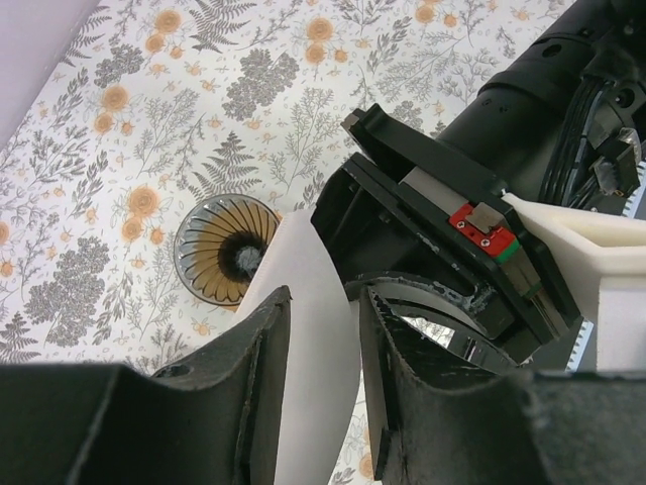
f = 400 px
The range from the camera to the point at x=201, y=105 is 584 millimeters.
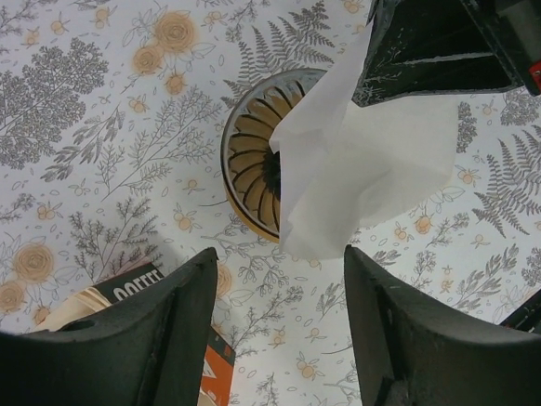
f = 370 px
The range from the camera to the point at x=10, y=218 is 378 millimeters.
